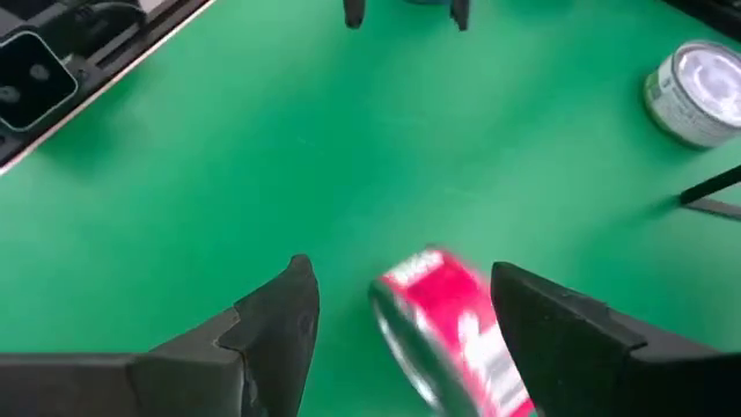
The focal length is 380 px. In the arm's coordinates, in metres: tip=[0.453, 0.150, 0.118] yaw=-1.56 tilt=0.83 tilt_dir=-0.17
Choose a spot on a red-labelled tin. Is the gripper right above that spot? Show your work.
Red-labelled tin: at (431, 299)
Going straight down, the gripper lands at: (355, 331)
Gap right in the image ≈ 0.021 m
Gap up in the image ≈ 0.003 m
Image right, in the arm's axes = (cos(yaw), sin(yaw)) = (cos(-1.56), sin(-1.56)) = (0.011, -1.000)
Image up, in the arm's axes = (-sin(yaw), cos(yaw)) = (1.000, 0.011)
Move = gap right * image right + gap up * image up = 0.021 * (0.011, -1.000) + 0.003 * (1.000, 0.011) = (0.003, -0.021) m
New position = tip + move = (0.453, 0.150) + (0.003, -0.021) = (0.456, 0.129) m
Distance to move = sqrt(0.003^2 + (-0.021)^2) = 0.021 m
Lined up (within 0.02 m)? 0.021 >= 0.02, so no
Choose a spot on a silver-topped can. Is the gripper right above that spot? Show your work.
Silver-topped can: at (692, 86)
Going straight down, the gripper lands at: (355, 331)
Gap right in the image ≈ 0.255 m
Gap up in the image ≈ 0.182 m
Image right, in the arm's axes = (cos(yaw), sin(yaw)) = (cos(-1.56), sin(-1.56)) = (0.011, -1.000)
Image up, in the arm's axes = (-sin(yaw), cos(yaw)) = (1.000, 0.011)
Move = gap right * image right + gap up * image up = 0.255 * (0.011, -1.000) + 0.182 * (1.000, 0.011) = (0.185, -0.253) m
New position = tip + move = (0.453, 0.150) + (0.185, -0.253) = (0.638, -0.103) m
Distance to move = sqrt(0.185^2 + (-0.253)^2) = 0.313 m
Lined up (within 0.02 m)? 0.313 >= 0.02, so no
